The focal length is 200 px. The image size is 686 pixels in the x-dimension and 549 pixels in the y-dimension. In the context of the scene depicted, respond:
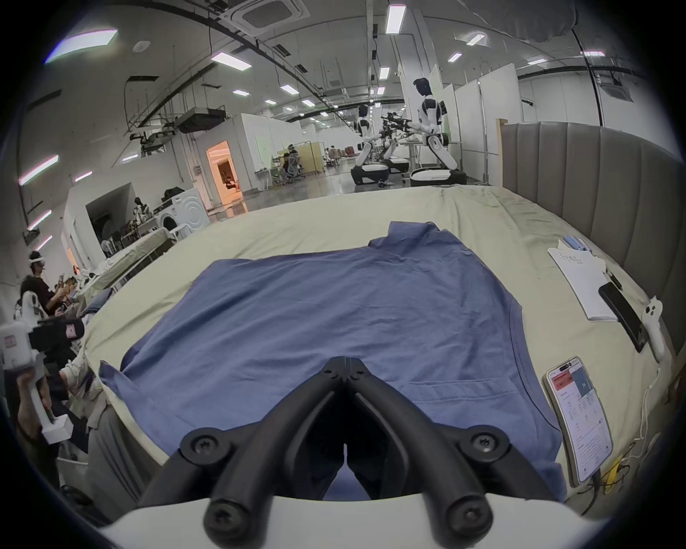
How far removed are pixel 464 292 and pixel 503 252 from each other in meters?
0.177

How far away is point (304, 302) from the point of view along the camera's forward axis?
322 millimetres

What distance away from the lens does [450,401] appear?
0.509ft

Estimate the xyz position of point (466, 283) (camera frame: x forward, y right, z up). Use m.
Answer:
(0.285, 0.196, -0.015)

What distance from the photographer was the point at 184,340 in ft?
0.915

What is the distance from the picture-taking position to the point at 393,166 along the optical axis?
4228mm

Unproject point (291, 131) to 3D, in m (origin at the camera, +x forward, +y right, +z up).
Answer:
(7.030, -2.183, 6.034)

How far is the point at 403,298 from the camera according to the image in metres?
0.291

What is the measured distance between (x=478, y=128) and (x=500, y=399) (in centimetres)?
377.2

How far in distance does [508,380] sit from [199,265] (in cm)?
78.7

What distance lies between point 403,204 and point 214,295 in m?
0.654

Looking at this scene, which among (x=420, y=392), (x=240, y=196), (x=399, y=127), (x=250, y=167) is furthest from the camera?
(x=240, y=196)

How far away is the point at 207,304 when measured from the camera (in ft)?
1.172

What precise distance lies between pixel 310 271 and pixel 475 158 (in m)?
3.803

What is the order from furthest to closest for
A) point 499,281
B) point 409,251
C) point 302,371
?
point 409,251
point 499,281
point 302,371

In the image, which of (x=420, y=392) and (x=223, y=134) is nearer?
(x=420, y=392)

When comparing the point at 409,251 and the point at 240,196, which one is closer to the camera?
the point at 409,251

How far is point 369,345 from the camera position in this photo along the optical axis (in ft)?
0.770

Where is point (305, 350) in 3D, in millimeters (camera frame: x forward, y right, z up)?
(242, -47, -96)

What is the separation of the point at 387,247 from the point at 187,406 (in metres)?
0.421

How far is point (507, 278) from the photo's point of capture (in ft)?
0.894

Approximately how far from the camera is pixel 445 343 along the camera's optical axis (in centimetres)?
21.2
